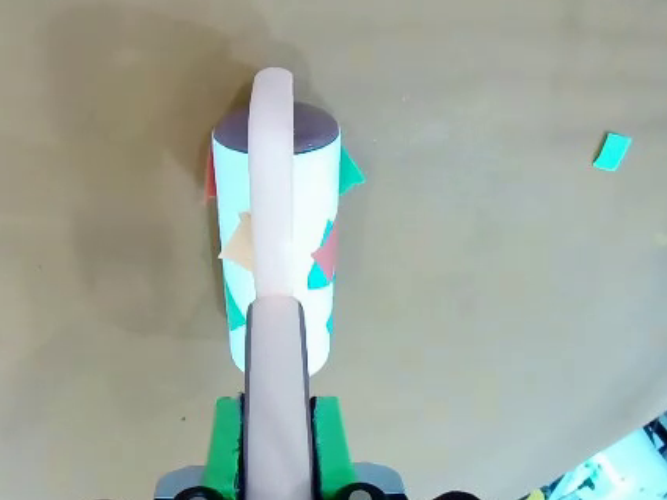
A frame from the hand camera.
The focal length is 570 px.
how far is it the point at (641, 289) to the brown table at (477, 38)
I'd say 316 millimetres.
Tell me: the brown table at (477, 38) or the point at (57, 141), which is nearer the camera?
I'd say the point at (57, 141).
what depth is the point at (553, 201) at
It's roughly 309 millimetres from the lens.
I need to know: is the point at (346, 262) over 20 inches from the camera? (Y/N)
N.
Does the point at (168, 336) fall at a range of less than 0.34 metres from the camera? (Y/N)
Y.
